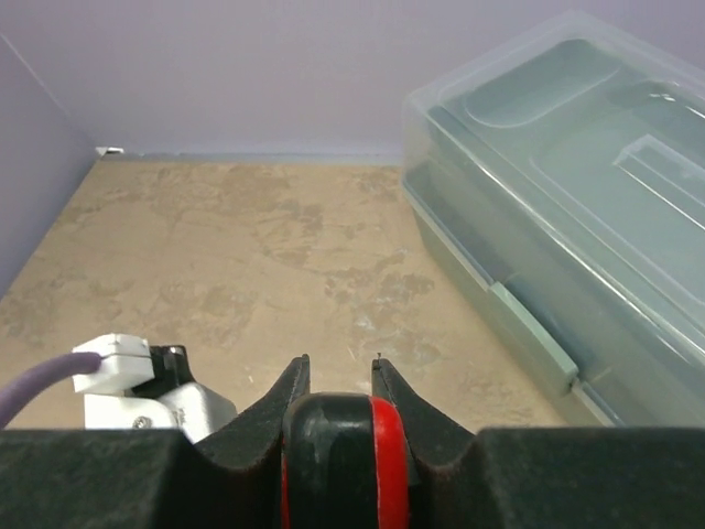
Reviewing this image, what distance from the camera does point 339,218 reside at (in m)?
0.623

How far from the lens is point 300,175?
684mm

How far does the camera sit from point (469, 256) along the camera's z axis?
1.362 ft

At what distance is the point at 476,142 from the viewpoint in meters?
0.360

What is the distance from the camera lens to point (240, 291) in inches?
23.24

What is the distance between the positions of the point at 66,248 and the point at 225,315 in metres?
0.310

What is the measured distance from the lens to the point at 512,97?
38.1 cm

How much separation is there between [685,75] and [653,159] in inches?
3.72

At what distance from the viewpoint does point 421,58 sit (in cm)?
56.4

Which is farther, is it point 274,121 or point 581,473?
point 274,121

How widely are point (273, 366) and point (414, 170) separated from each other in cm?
25.7

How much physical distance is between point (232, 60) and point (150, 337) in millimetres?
370

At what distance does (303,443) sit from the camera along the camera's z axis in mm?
75

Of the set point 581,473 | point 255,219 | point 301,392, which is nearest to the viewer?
point 581,473

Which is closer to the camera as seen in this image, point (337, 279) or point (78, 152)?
point (337, 279)

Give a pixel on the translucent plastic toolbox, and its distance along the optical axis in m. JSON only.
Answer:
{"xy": [624, 209], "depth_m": 0.301}

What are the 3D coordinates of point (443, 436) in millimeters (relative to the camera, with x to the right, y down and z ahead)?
(15, 28, 79)

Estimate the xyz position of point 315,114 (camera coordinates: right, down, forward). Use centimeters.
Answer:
(-5.1, -20.9, 66.6)
